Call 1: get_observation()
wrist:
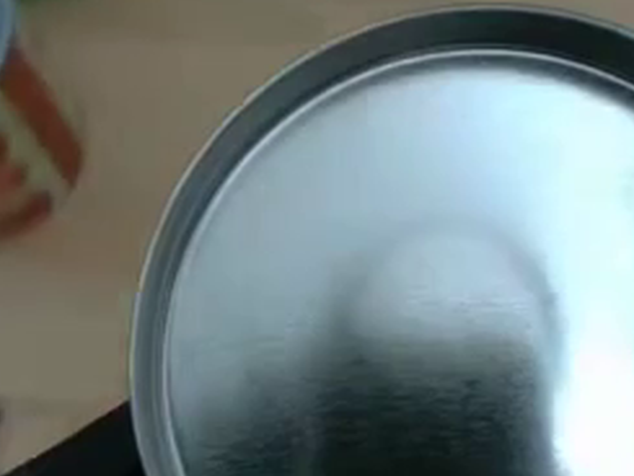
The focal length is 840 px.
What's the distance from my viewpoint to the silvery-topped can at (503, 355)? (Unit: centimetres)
about 7.6cm
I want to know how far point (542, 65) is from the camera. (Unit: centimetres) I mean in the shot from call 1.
about 8.4cm
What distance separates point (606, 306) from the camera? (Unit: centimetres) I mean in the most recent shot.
about 7.6cm
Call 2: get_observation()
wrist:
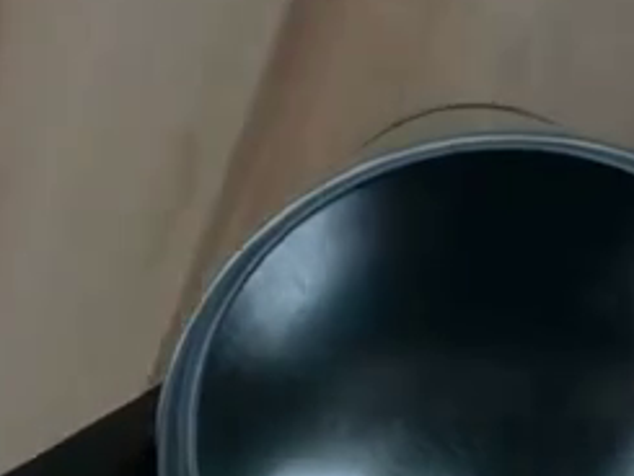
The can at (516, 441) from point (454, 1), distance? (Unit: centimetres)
about 16.0cm
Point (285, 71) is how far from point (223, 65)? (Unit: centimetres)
about 1.6cm
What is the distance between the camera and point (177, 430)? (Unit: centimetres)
about 8.2cm
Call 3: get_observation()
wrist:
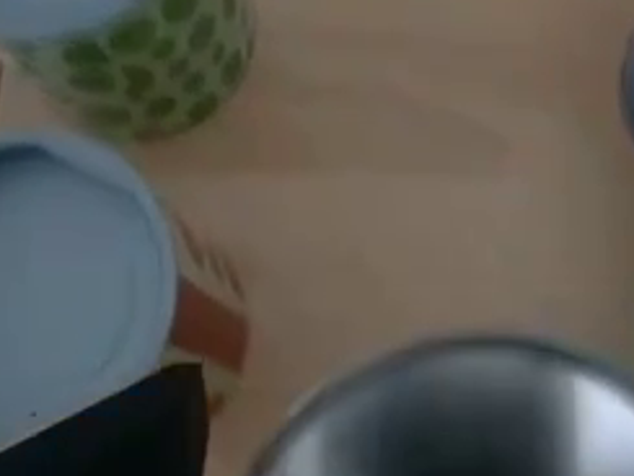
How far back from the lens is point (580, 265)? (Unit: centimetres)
about 20.7cm
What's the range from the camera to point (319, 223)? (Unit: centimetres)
about 22.1cm
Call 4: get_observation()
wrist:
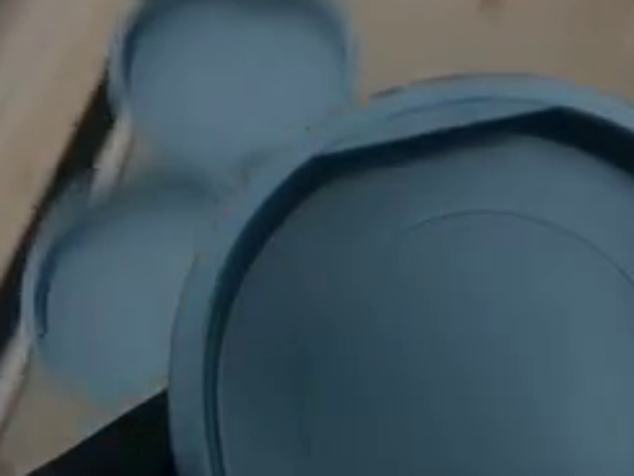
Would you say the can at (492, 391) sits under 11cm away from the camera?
yes
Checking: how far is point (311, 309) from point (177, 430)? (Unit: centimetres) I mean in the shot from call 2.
about 1.7cm
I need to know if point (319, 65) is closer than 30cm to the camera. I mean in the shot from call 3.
yes
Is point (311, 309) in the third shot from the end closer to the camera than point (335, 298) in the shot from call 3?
yes
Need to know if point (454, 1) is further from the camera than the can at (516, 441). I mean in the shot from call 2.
yes
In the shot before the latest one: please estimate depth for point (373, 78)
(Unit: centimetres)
about 22.9cm
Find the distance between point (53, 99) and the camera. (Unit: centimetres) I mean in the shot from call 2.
about 23.3cm
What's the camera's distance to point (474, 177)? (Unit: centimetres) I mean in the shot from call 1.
about 8.1cm
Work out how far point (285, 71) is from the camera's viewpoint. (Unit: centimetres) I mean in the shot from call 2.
about 22.5cm
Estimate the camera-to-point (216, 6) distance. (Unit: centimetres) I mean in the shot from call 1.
about 27.5cm
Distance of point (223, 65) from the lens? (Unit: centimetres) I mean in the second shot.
about 22.7cm
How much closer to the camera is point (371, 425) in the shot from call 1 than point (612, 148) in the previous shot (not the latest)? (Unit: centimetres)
13.8cm
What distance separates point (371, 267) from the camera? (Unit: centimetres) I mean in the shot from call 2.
about 8.3cm
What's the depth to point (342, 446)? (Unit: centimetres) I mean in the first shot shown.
about 7.5cm
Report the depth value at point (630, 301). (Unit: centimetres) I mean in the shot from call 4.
about 8.7cm
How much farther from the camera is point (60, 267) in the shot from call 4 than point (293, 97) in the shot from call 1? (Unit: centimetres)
12.3cm
